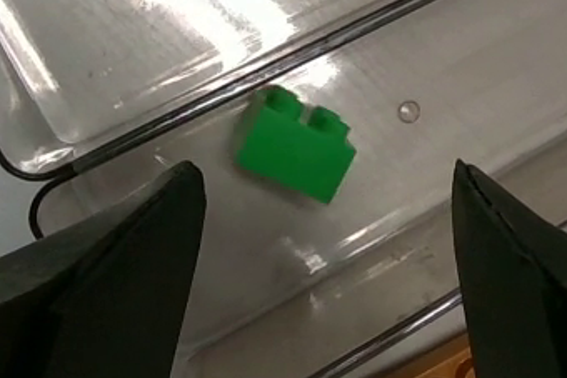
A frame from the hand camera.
Question: What depth does the camera see the green lego @ (307, 155) at?
1) 0.19 meters
2) 0.09 meters
Answer: 1

Question: How wide is the green lego @ (307, 155) where the fingers would close on it?
1) 0.03 meters
2) 0.07 meters
Answer: 1

